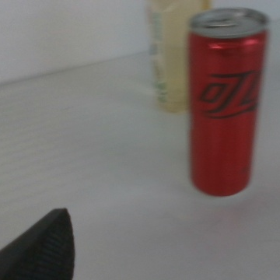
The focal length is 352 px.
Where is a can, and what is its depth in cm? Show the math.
Position in the image: (228, 101)
Opposite edges: (190, 100), (258, 103)
Size in the image = √((258 − 190)² + (103 − 100)²) = 68 px
Actual size ≈ 4.9 cm
Distance from the camera = focal length × actual size / size in the image = 352 × 4.9 / 68 = 25.4 cm
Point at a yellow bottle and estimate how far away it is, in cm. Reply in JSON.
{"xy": [170, 63], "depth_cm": 38.9}
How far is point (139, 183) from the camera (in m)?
0.335
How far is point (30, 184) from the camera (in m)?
0.346
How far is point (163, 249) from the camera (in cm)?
27.2
